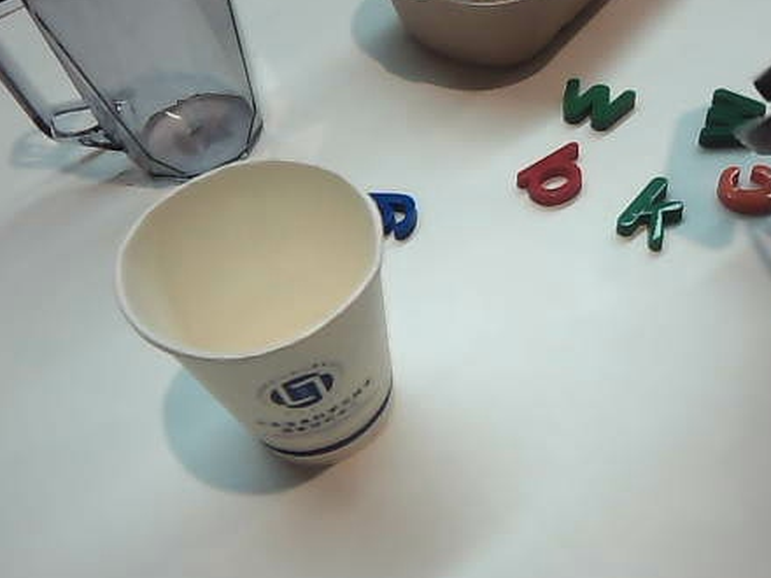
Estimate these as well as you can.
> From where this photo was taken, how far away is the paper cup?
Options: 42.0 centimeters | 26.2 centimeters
26.2 centimeters
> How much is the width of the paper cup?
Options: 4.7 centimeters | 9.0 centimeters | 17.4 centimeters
9.0 centimeters
